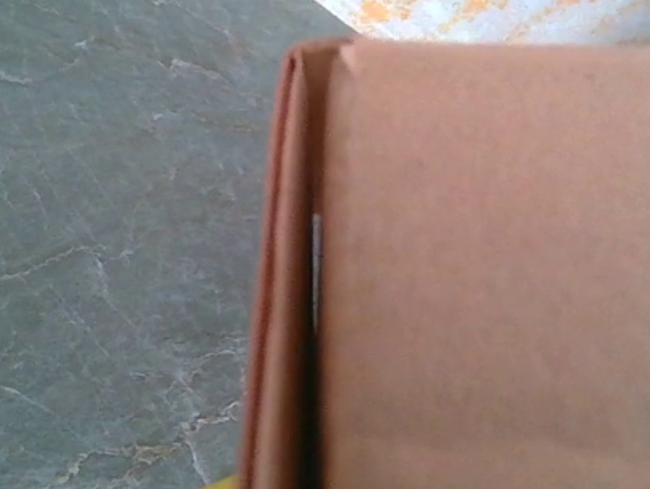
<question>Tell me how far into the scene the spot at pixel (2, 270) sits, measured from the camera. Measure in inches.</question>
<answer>The camera is 7 inches from the spot at pixel (2, 270).</answer>
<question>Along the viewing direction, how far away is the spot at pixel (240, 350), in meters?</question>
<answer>Maybe 0.23 meters.</answer>
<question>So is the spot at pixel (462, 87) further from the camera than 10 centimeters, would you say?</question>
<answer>No</answer>
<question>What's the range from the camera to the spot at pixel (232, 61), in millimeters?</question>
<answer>It's roughly 326 millimeters from the lens.</answer>
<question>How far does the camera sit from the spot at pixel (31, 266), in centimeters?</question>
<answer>Roughly 18 centimeters.</answer>
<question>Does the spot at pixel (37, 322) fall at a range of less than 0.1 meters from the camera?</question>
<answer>No</answer>
